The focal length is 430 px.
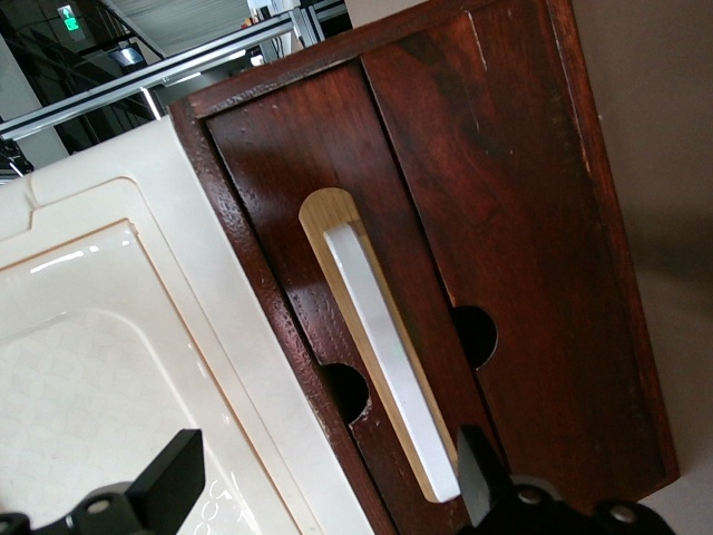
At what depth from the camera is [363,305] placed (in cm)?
20.3

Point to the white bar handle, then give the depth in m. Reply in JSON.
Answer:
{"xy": [390, 347], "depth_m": 0.210}

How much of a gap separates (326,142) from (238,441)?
0.569 ft

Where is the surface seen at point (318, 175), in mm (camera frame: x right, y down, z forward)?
(-21, -50, 218)

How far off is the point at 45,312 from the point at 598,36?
1.016ft

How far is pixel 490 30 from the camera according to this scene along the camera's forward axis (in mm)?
212

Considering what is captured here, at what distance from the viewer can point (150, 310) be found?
22.3 cm

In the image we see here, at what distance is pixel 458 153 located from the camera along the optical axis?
22.4cm

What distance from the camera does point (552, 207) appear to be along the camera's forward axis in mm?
238

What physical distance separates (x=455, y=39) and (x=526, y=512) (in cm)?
20.3

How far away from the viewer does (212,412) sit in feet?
0.790

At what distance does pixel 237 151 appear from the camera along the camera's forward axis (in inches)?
8.29

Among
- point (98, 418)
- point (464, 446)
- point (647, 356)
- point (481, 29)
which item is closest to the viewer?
point (464, 446)

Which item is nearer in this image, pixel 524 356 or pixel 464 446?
pixel 464 446

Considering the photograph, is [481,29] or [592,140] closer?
[481,29]

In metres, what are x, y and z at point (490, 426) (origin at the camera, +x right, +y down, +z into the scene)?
(0.081, 0.094, 0.266)

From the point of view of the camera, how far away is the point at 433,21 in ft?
0.678

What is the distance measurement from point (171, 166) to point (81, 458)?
16.8 cm
